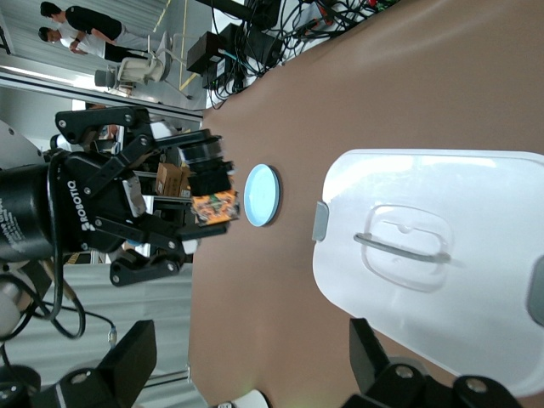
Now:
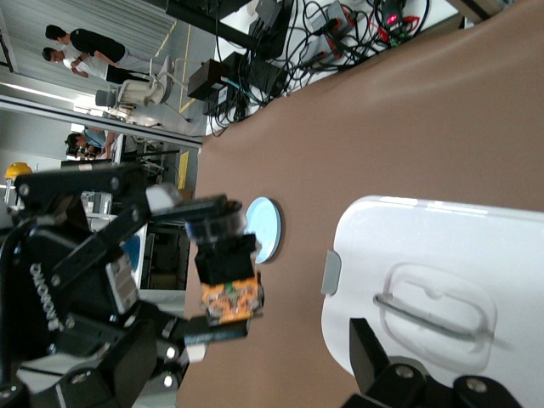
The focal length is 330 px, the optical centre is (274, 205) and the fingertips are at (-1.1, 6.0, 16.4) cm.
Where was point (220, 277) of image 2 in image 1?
[206, 190]
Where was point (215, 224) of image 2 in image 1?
[201, 148]
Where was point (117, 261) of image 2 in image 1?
[130, 179]
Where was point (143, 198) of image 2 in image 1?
[148, 130]
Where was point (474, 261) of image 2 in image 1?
[438, 197]
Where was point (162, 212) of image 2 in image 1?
[163, 138]
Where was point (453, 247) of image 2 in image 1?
[421, 187]
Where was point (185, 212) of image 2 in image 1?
[179, 139]
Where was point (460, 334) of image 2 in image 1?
[423, 256]
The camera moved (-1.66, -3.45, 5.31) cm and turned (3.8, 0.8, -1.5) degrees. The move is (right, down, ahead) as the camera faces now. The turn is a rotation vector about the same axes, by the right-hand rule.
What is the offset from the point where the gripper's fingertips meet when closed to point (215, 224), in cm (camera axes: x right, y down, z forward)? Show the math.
In image 1: (201, 148)
Lens distortion: small
Corrected for the turn = (201, 148) rotated by (-3.8, -0.8, 1.5) degrees = (198, 168)
Parallax in y = 168 − 224 = -56 px
Pixels from centre = 168 − 205 = -37 px
Depth = (focal length × move down − pixels from centre × move ahead) / parallax = (330 × (-3.45) − (-37) × 5.31) / (-56) = (-1138.5 − (-196.47)) / (-56) = -942.03 / (-56) = 16.8 cm
Right of the camera = (x − centre x) × depth / focal length = (215 − 274) × 16.8 / 330 = -3.0 cm
Down from the camera = (y − centre y) × depth / focal length = (224 − 205) × 16.8 / 330 = 1.0 cm
Offset = (right, down, depth) − fingertips = (-3.0, 1.0, 16.8) − (-1.1, 6.0, 16.4) = (-1.9, -5.0, 0.4) cm
Would the fingertips close on that exact spot? no
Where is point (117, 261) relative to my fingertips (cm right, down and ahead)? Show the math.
In image 1: (130, 179)
Lens distortion: small
Corrected for the turn = (130, 179) rotated by (-3.8, -0.8, 1.5) degrees = (125, 197)
Parallax in y = 197 − 261 = -64 px
Pixels from centre = 197 − 205 = -8 px
Depth = (focal length × move down − pixels from centre × move ahead) / parallax = (330 × (-3.45) − (-8) × 5.31) / (-64) = (-1138.5 − (-42.48)) / (-64) = -1096.02 / (-64) = 17.1 cm
Right of the camera = (x − centre x) × depth / focal length = (117 − 274) × 17.1 / 330 = -8.1 cm
Down from the camera = (y − centre y) × depth / focal length = (261 − 205) × 17.1 / 330 = 2.9 cm
Offset = (right, down, depth) − fingertips = (-8.1, 2.9, 17.1) − (-1.1, 6.0, 16.4) = (-7.0, -3.1, 0.7) cm
Would the fingertips close on that exact spot? no
